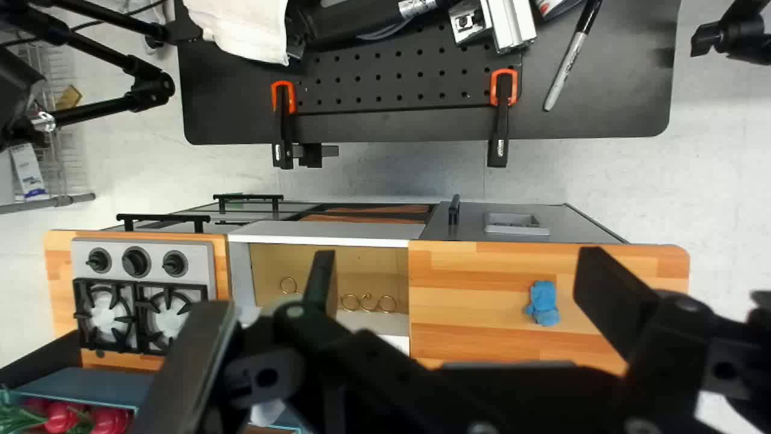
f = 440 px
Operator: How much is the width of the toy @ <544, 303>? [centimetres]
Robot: 4.2 centimetres
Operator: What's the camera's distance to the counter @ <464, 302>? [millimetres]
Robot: 708 millimetres
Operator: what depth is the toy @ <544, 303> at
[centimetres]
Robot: 64.7 centimetres
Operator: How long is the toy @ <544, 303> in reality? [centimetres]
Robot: 6.6 centimetres
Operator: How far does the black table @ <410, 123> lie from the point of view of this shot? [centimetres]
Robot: 70.7 centimetres
